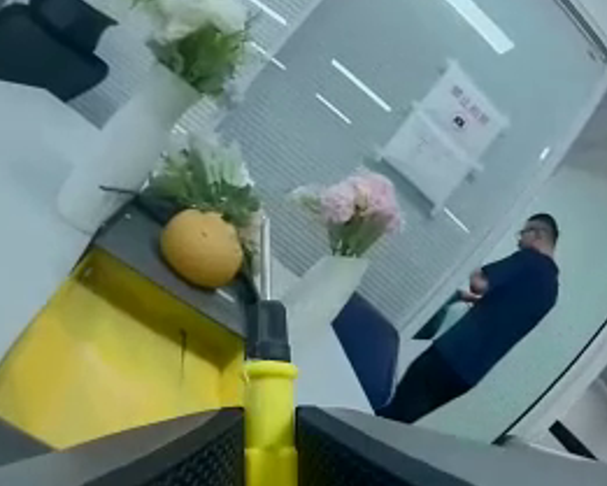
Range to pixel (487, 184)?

1329mm

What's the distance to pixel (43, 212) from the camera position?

367mm

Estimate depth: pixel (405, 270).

1384mm

